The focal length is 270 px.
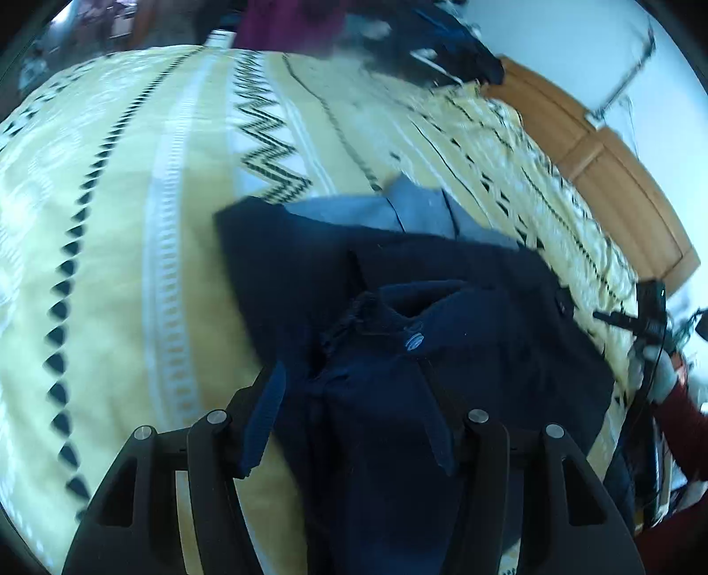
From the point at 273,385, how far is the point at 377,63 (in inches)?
57.61

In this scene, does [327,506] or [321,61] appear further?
[321,61]

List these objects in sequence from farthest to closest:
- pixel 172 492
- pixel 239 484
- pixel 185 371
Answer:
1. pixel 185 371
2. pixel 239 484
3. pixel 172 492

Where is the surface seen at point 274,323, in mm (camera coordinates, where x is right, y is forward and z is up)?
(-50, 172, -21)

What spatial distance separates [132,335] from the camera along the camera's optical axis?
12.7cm

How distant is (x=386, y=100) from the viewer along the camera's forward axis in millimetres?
666

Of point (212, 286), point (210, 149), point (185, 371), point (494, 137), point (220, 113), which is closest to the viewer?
point (185, 371)

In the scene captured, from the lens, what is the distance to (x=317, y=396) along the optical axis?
159mm

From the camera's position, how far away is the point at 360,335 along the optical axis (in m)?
0.171

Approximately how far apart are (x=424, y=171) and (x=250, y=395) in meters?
0.467

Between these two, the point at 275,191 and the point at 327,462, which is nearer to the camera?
the point at 327,462

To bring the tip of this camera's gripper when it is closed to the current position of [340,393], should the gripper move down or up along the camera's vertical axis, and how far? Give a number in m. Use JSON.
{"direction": "down", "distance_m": 0.029}

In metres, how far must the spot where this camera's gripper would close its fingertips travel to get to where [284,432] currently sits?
0.060

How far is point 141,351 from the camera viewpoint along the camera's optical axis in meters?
0.125

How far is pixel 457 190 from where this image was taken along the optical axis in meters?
0.454

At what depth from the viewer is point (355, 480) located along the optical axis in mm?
129

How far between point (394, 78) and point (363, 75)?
27.4 cm

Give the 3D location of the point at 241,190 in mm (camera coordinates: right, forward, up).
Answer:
(-105, 234, 98)

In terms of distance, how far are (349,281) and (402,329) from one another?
66mm

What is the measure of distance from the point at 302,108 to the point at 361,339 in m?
0.423

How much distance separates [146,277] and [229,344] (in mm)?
80

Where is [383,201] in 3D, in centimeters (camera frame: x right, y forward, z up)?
(4.1, 31.6, 11.1)

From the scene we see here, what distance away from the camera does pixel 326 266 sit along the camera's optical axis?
0.700ft

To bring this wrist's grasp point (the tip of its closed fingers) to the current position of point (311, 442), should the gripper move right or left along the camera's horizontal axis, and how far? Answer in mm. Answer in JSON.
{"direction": "left", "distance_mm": 23}

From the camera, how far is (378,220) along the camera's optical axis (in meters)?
0.293

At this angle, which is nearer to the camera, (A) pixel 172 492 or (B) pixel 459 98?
(A) pixel 172 492

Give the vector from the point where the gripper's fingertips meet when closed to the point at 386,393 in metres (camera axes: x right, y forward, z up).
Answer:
(0.024, 0.038, -0.032)
